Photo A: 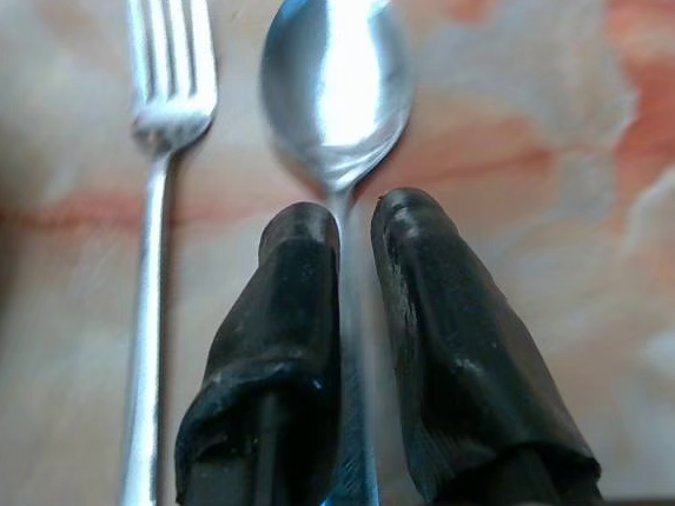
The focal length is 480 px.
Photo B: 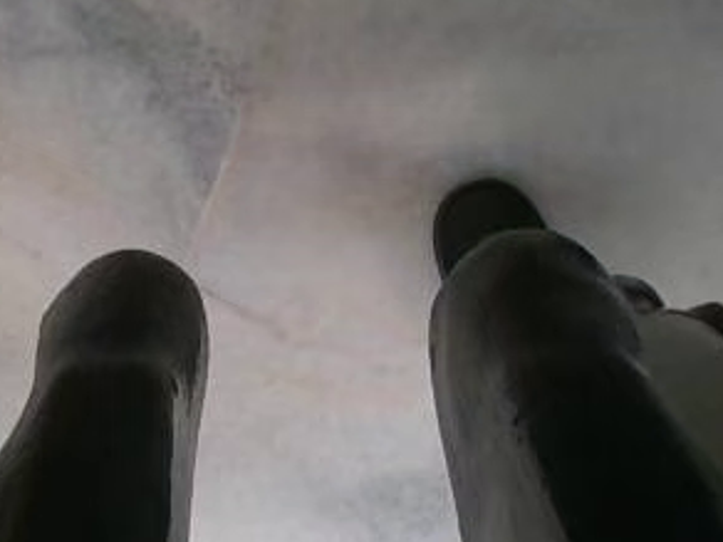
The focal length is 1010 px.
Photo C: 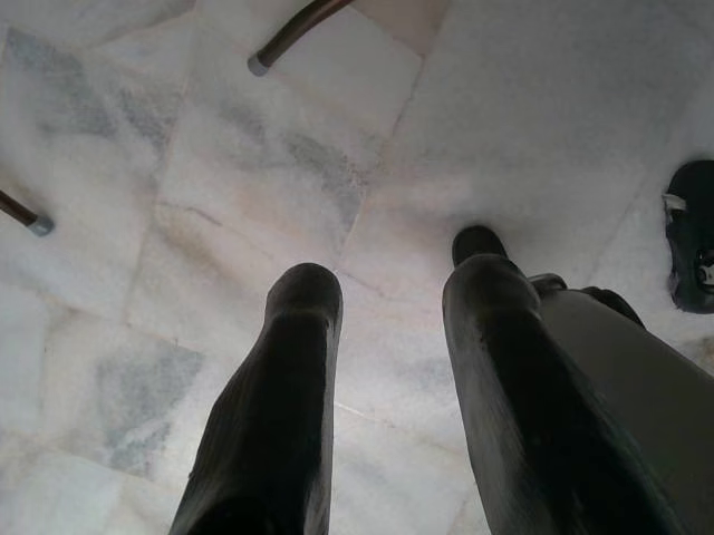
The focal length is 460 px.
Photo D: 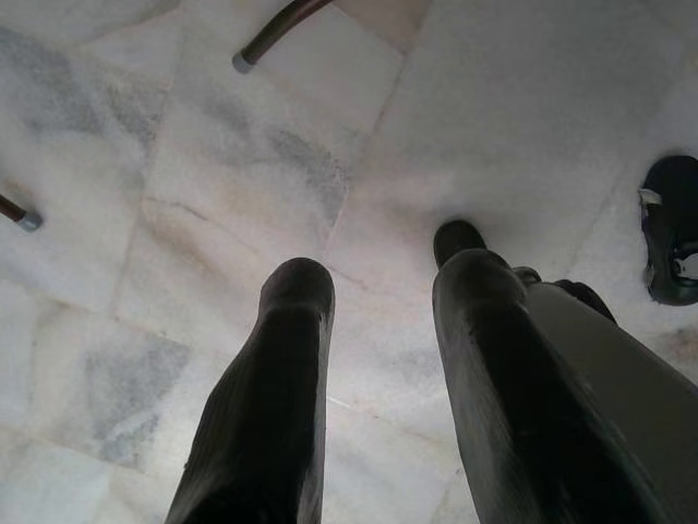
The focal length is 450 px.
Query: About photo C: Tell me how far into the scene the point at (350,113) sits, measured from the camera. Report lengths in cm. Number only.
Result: 58.4
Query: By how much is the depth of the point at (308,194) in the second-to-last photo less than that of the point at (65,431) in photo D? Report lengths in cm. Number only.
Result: 10.5
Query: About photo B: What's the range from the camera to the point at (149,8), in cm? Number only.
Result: 59.2
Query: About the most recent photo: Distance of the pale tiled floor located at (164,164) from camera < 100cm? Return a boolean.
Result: True
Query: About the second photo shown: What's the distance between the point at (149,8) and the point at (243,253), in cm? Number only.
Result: 15.7
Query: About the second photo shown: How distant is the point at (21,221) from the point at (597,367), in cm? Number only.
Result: 58.3
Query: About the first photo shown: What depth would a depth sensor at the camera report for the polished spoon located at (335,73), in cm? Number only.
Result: 13.0
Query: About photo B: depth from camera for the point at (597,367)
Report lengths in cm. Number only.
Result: 7.9
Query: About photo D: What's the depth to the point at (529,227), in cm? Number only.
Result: 58.6
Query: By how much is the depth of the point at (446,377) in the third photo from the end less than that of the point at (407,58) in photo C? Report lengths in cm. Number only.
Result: 46.5
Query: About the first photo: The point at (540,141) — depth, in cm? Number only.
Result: 12.6
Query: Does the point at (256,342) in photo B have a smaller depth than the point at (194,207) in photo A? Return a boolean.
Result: False
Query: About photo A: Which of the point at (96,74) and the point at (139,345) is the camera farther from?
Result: point at (96,74)
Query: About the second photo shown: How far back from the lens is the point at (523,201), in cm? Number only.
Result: 59.5
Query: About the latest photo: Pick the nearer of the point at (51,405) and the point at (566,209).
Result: point at (566,209)
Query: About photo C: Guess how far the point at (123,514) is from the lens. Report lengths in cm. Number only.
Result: 73.4
